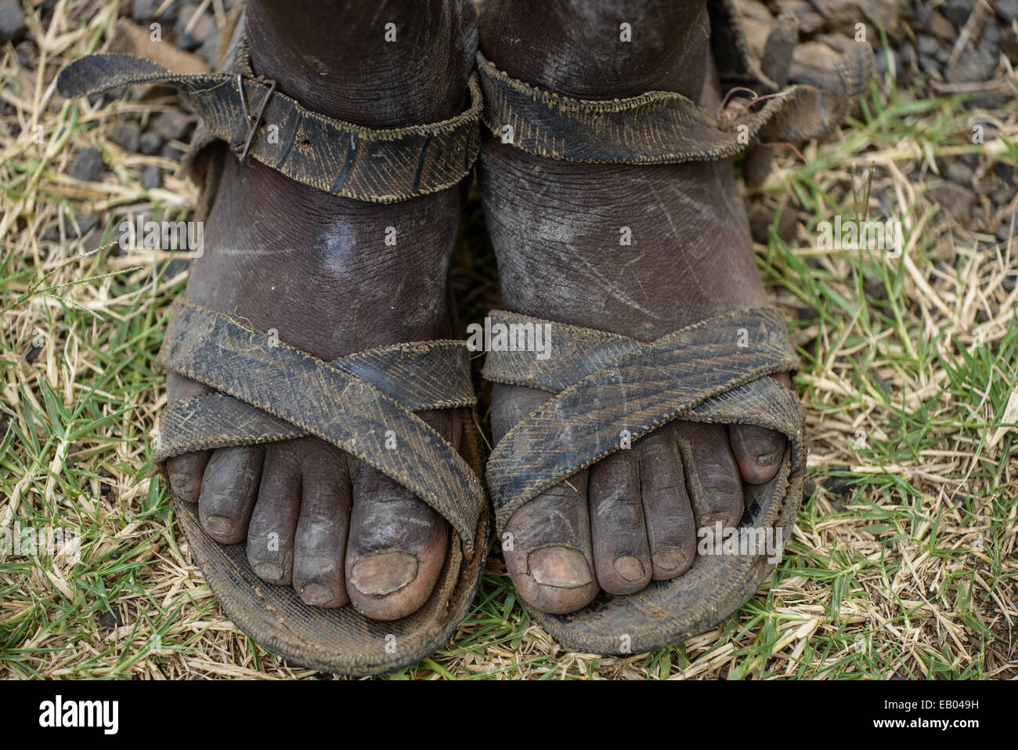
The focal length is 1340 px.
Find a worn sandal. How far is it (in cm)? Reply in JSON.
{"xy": [316, 383], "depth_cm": 43.9}
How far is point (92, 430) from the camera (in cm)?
49.1
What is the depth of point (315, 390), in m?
0.438
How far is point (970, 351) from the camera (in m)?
0.510
